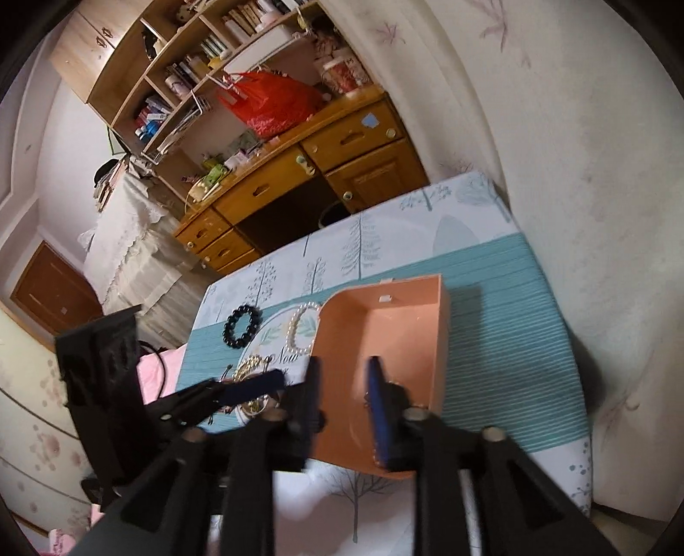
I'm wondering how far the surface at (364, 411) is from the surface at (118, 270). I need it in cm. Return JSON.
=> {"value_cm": 198.5}
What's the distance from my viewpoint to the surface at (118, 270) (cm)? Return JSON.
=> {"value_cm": 137.6}
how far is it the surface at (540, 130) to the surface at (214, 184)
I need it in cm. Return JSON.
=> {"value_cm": 136.0}
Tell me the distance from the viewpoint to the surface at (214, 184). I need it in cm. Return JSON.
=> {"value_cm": 116.4}
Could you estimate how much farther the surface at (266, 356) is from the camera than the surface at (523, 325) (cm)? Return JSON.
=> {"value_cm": 16.3}
